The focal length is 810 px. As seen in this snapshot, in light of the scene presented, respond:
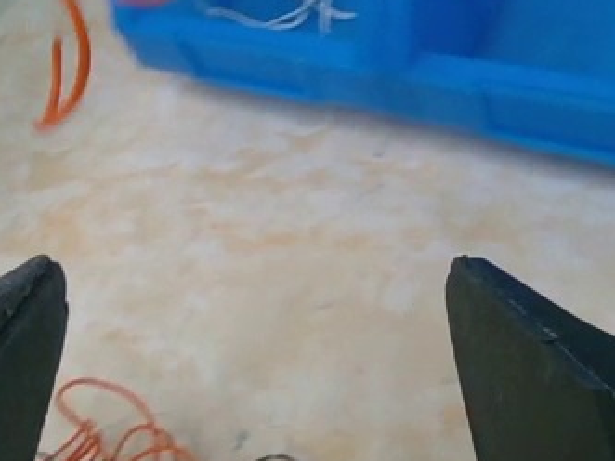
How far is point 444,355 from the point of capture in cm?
32.0

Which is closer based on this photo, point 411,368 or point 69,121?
point 411,368

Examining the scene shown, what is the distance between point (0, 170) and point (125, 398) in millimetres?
176

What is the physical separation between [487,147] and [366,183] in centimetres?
5.7

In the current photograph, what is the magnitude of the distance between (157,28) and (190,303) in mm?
136

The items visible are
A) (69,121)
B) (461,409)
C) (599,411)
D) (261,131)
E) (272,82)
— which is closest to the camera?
(599,411)

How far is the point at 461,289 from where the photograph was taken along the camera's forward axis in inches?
5.61

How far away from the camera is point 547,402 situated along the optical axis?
0.10 meters

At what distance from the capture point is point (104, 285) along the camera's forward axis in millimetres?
388

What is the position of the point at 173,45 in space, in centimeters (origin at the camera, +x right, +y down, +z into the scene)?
(-6.6, -9.1, 38.6)

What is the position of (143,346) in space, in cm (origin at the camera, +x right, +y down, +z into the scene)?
(-7.4, 5.1, 36.4)

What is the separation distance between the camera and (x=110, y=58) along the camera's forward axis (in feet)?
1.56

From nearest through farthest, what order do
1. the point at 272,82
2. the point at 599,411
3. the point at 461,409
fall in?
the point at 599,411 → the point at 461,409 → the point at 272,82

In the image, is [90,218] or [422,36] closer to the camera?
[422,36]

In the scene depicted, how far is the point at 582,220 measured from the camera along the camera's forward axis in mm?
330

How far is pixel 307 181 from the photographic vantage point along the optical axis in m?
0.38

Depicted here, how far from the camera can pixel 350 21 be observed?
42.2cm

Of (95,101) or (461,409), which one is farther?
(95,101)

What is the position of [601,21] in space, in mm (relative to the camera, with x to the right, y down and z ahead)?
(139, -99, 376)

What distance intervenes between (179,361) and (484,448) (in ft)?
0.79

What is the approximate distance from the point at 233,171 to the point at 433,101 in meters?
0.12

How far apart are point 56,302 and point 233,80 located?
10.48 inches

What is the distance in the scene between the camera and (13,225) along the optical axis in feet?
1.40
